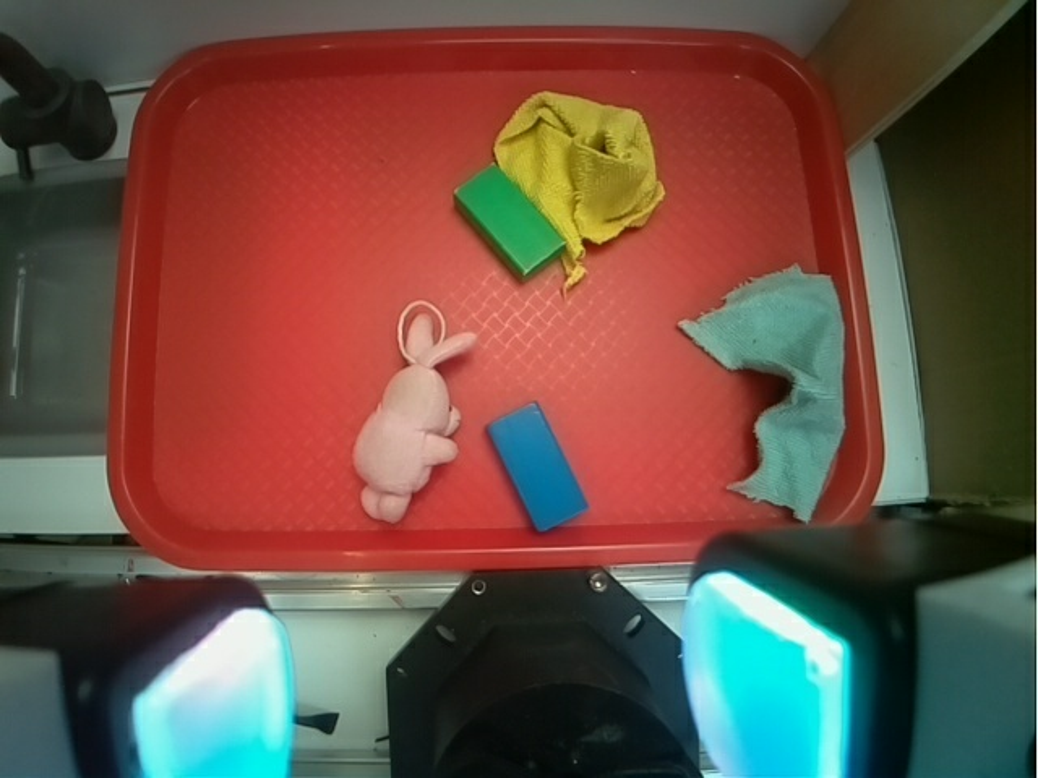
Order the tray and the pink bunny by distance to the camera: which is closest? pink bunny
Estimate the blue block located at column 536, row 465's real width, not how big it looks in the image. (in cm) Roughly is fine. 3
Estimate the physical length of the green block located at column 511, row 219 from the picture. (in cm) Roughly is fine. 6
Does the green block located at column 511, row 219 have a width larger than 1 cm? yes
What distance separates the blue block located at column 536, row 465 from the camera in cm? Roughly is fine. 27
Sanity check: how long is the blue block located at column 536, row 465 really in cm? Roughly is fine. 6
Distance between the teal rag located at column 816, row 376 and the pink bunny located at column 404, row 436 please
(in cm) Roughly is fine. 21
